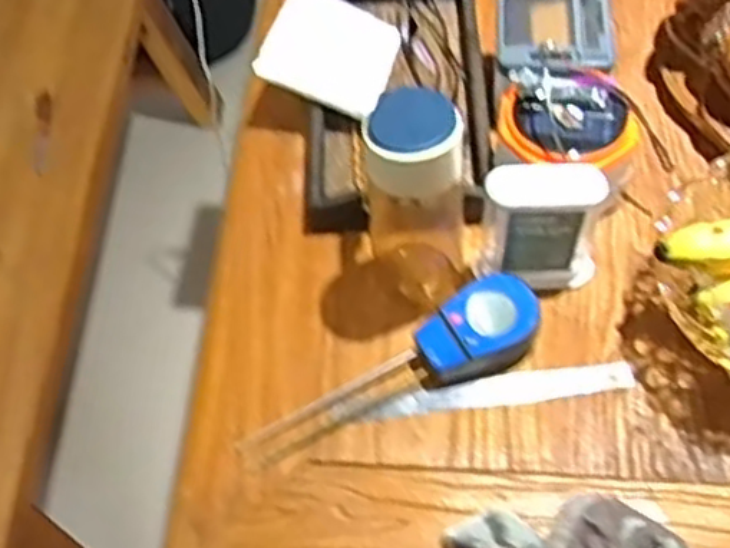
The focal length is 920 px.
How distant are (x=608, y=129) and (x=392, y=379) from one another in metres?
0.25

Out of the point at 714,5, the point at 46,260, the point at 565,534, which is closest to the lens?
the point at 565,534

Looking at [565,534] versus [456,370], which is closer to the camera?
[565,534]

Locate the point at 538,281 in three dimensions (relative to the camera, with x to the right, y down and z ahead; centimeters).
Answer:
(13.6, 0.6, 72.7)

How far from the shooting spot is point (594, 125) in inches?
28.09

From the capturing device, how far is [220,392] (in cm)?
70.4

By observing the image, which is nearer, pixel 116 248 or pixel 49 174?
pixel 49 174

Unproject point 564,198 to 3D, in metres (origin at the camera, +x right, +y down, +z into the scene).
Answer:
(0.140, -0.053, 0.654)

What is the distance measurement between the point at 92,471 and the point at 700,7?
1215 mm

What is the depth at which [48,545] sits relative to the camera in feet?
3.63

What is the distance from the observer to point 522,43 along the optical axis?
762 millimetres

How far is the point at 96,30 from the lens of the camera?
131.8 cm

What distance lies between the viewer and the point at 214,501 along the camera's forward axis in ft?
2.17

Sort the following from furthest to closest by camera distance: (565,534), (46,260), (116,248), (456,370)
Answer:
(116,248), (46,260), (456,370), (565,534)

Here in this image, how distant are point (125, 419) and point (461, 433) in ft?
3.41

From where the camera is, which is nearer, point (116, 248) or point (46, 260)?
point (46, 260)

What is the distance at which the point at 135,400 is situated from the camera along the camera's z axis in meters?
1.59

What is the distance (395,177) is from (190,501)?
27.9 cm

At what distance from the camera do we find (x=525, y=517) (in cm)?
64.4

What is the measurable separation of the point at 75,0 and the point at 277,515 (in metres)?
0.96

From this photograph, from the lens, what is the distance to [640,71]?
835 millimetres

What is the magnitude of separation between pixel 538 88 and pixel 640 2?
0.24m

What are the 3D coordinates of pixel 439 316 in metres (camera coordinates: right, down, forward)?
(0.056, 0.032, 0.690)
